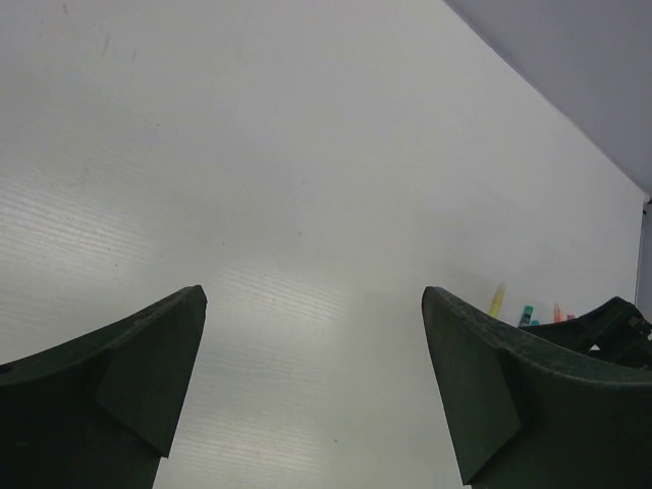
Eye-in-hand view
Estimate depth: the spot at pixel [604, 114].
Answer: Approx. 64.3 centimetres
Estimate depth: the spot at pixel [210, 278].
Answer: Approx. 34.6 centimetres
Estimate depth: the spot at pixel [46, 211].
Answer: Approx. 28.9 centimetres
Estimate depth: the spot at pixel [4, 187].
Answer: Approx. 27.8 centimetres
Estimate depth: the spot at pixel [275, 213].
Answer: Approx. 38.3 centimetres
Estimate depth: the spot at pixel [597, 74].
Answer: Approx. 57.5 centimetres
